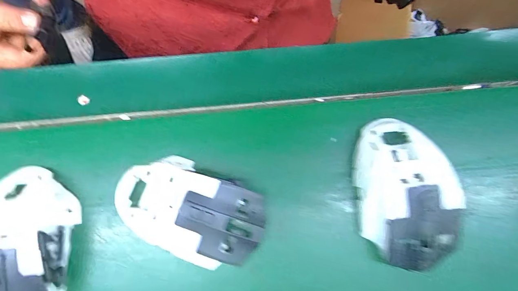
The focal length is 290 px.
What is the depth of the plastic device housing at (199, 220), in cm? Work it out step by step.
Edges: (121, 176), (258, 245)
Real size ≈ 11.2 cm
Apparent size = sqrt((258 - 121)^2 + (245 - 176)^2) = 153 px
Distance = focal length * real size / apparent size = 290 * 11.2 / 153 = 21.2 cm
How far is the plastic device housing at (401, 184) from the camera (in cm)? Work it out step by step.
Edges: (406, 122), (407, 270)
Real size ≈ 11.2 cm
Apparent size = sqrt((407 - 406)^2 + (270 - 122)^2) = 148 px
Distance = focal length * real size / apparent size = 290 * 11.2 / 148 = 21.9 cm
